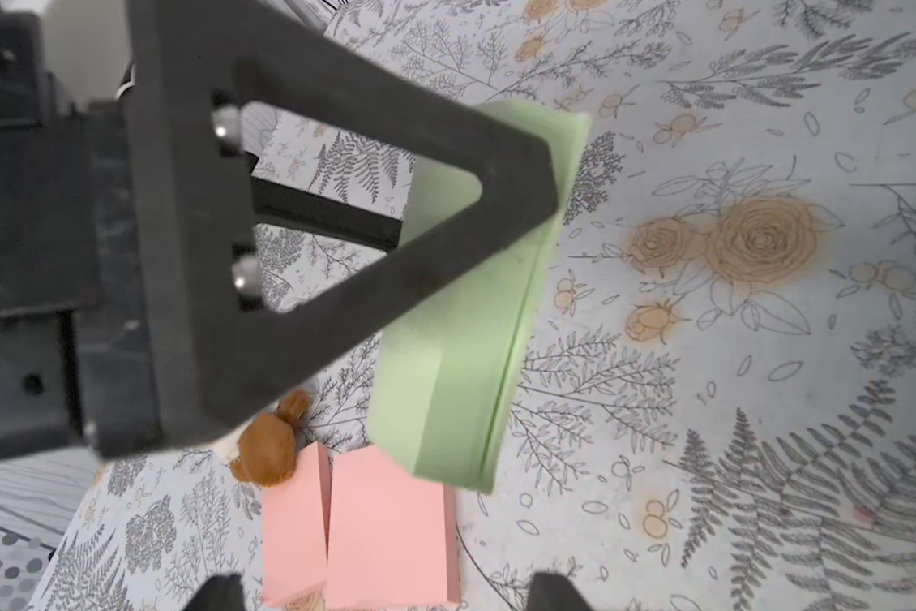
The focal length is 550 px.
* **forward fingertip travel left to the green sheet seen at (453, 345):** 1.3 inches
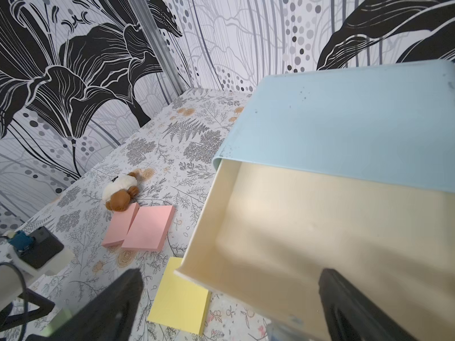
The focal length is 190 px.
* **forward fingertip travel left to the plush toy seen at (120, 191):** 10.9 inches
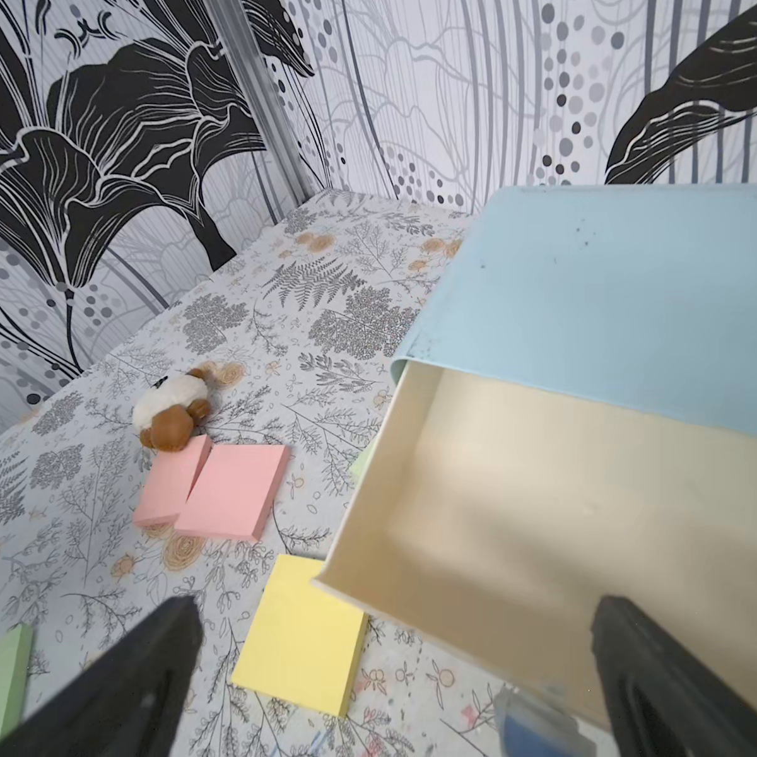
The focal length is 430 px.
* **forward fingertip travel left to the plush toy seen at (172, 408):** 11.6 inches
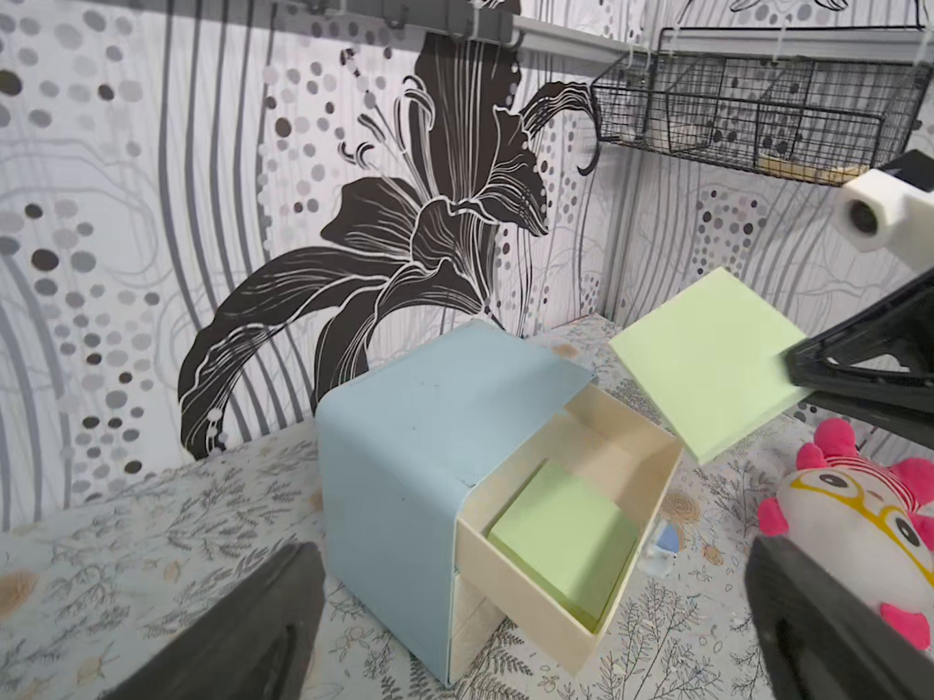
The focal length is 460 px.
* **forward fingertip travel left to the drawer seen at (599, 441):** 8.9 inches
